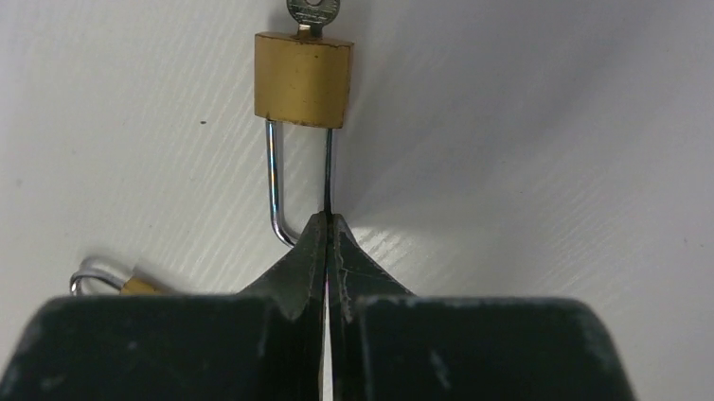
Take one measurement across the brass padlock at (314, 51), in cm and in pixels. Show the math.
Actual size: about 2.9 cm
Edges: (255, 48), (351, 54)
Size in pixels = sqrt((351 - 255)^2 + (54 - 48)^2) = 96 px
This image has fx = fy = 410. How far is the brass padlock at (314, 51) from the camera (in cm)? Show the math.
Distance = focal length * actual size / size in pixels = 410 * 2.9 / 96 = 12.4 cm
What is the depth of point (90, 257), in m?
0.19
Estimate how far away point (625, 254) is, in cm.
13.5
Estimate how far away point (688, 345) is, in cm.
14.2
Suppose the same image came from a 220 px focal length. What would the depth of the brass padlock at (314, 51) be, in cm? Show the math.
Distance = focal length * actual size / size in pixels = 220 * 2.9 / 96 = 6.6 cm
